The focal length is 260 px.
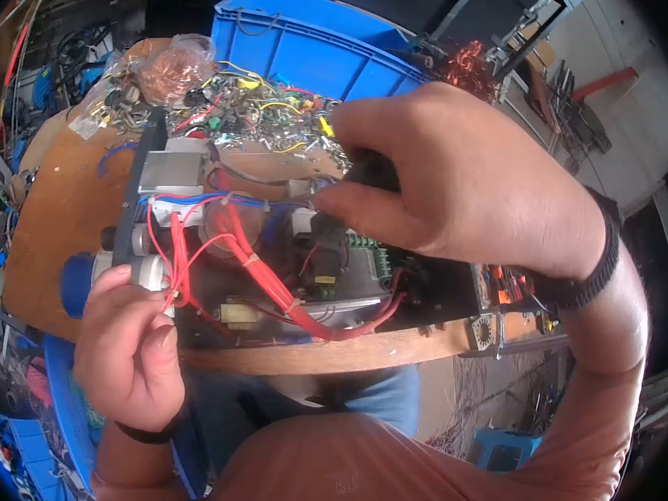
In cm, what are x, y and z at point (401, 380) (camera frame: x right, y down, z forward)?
(17.7, 33.2, 58.5)

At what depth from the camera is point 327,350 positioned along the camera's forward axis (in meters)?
0.360

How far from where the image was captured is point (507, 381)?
1.497 metres

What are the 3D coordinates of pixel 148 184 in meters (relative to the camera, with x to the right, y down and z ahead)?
(-0.150, -0.053, 0.164)

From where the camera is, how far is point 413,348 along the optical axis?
0.424 metres

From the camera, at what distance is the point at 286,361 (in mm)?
334

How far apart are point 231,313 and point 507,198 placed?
0.278m

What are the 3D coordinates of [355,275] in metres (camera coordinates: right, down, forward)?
(0.023, 0.027, 0.274)

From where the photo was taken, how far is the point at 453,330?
48.1 cm

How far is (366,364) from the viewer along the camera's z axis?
0.377 metres

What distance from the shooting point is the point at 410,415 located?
0.511 m

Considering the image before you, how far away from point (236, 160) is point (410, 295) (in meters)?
0.352

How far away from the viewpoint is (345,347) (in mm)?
375

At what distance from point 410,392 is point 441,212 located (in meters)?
0.634

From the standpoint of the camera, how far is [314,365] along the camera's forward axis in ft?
1.139
